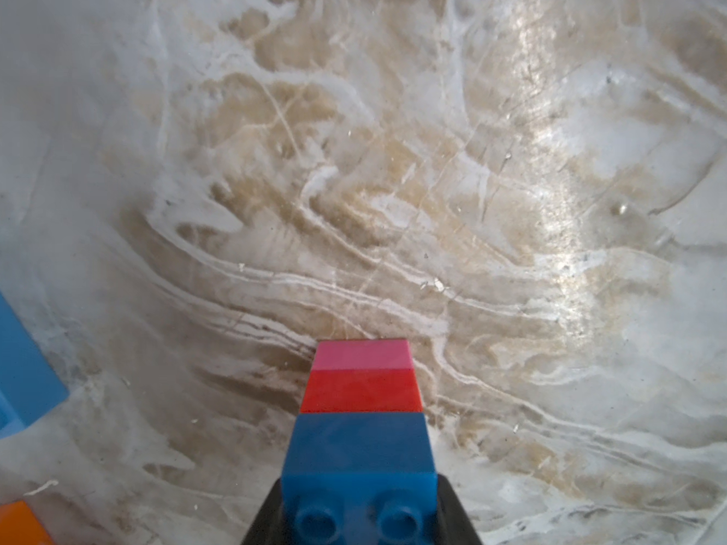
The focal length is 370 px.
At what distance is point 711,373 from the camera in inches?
5.03

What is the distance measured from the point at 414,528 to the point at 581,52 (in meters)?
0.119

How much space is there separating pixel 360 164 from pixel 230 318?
6.5 centimetres

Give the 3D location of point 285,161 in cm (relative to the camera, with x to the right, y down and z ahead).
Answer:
(-2.4, -3.1, 11.2)

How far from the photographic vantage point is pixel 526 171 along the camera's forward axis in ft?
0.365

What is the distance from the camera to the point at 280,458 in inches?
5.58

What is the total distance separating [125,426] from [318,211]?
110 mm

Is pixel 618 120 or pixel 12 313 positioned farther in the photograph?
pixel 12 313

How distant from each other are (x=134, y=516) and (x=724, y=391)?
0.769ft

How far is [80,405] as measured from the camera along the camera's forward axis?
0.138 m

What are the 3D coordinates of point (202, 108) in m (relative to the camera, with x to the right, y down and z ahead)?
(-0.047, -0.044, 0.109)

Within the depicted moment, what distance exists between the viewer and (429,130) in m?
0.109

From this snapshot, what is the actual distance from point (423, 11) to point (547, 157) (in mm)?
52

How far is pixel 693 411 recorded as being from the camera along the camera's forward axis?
0.433ft

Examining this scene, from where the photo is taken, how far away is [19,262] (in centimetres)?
12.4

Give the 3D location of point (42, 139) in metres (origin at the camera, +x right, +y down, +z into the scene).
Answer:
(-0.096, -0.037, 0.112)

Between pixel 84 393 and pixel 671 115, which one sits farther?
pixel 84 393

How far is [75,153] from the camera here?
113 mm

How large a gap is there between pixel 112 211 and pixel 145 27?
0.051 meters

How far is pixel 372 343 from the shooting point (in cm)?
12.3
